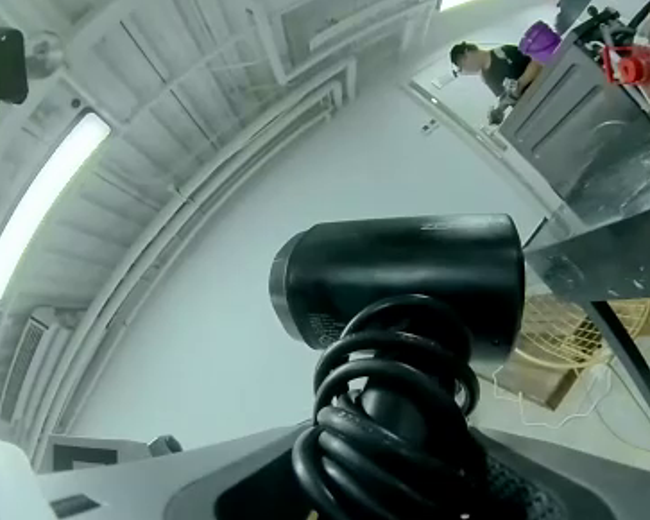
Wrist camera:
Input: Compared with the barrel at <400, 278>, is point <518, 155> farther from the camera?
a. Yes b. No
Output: a. Yes
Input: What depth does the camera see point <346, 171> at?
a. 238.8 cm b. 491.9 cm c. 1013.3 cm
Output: a. 238.8 cm
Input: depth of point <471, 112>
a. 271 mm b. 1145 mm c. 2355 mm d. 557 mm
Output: c. 2355 mm
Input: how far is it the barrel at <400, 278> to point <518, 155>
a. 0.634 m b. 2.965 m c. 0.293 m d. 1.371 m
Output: b. 2.965 m
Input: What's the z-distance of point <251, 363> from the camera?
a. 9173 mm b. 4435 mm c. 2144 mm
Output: c. 2144 mm
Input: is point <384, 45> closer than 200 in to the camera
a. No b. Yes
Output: b. Yes
